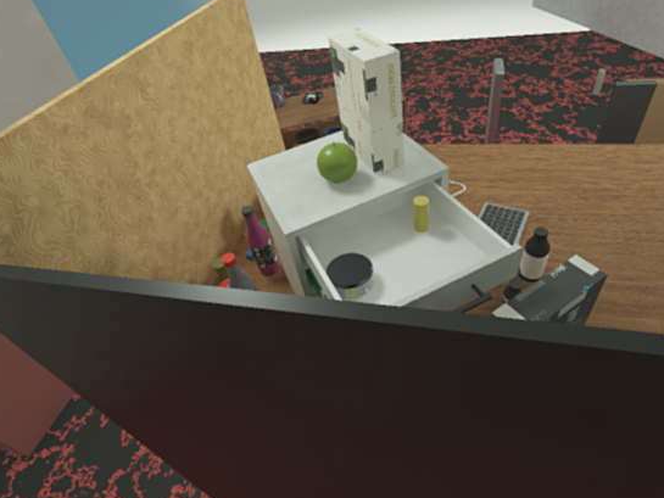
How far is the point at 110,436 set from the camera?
186.2cm

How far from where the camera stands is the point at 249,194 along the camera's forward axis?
147.5 centimetres

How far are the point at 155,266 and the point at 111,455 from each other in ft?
4.073

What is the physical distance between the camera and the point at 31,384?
183.4 centimetres

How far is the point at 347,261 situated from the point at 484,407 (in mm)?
349

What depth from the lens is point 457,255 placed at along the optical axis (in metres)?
0.737

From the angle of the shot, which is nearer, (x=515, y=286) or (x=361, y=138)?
(x=361, y=138)

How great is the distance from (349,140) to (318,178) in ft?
0.436

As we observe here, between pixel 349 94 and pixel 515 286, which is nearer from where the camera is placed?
pixel 349 94

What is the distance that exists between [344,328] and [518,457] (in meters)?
0.312

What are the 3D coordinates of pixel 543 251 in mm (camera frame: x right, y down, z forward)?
(503, 5, 936)

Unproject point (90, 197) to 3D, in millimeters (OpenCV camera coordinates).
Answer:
(-499, -107, 844)

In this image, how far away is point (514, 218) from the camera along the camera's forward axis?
1159mm

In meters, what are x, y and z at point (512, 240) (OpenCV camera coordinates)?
(0.502, -0.024, 1.101)

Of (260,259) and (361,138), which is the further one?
(260,259)

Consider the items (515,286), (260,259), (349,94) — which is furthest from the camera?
(260,259)

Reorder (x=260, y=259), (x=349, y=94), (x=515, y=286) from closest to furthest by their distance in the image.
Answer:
(x=349, y=94) → (x=515, y=286) → (x=260, y=259)

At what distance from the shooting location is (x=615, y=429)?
15.86 inches

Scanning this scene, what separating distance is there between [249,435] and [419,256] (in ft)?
1.449

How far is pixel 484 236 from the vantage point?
0.706 m

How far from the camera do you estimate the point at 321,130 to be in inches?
82.49

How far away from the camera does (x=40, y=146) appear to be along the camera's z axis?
0.736 m

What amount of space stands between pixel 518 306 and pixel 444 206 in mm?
247
